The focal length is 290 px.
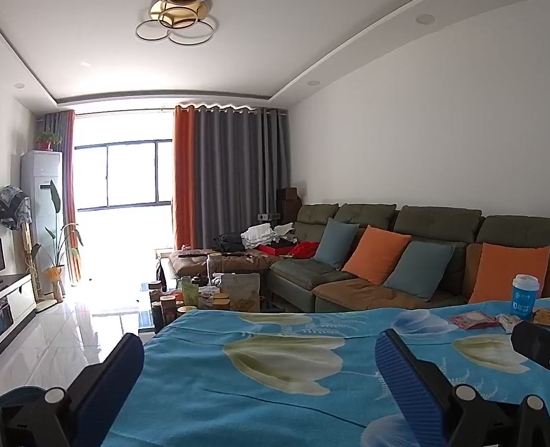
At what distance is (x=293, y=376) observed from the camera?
290 mm

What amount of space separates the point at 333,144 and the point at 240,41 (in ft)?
4.87

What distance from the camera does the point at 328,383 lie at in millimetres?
276

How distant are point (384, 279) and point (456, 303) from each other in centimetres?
55.2

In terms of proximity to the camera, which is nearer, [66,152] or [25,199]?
[25,199]

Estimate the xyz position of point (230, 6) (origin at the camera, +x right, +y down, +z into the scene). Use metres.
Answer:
(-0.290, -1.597, 1.654)

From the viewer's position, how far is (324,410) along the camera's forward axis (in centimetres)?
23.0

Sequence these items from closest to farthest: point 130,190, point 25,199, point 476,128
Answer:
point 476,128 < point 25,199 < point 130,190

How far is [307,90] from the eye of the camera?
130.03 inches

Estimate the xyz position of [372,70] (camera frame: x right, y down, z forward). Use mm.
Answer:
(948, -1496, 2399)

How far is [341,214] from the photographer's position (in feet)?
8.49

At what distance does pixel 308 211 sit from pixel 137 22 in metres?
2.51

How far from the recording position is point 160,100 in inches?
125.26

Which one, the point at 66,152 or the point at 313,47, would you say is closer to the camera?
the point at 313,47

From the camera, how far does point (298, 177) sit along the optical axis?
380.4cm

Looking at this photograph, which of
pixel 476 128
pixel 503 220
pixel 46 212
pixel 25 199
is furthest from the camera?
pixel 46 212

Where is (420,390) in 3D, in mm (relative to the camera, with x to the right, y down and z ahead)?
(46, 50, 71)

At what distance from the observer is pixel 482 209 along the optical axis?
1.50m

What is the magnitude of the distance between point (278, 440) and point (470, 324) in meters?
0.37

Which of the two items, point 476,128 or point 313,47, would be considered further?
point 313,47

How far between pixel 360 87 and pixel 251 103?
1.63m

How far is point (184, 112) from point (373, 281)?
3.09 metres

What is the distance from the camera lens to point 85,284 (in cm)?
300.4
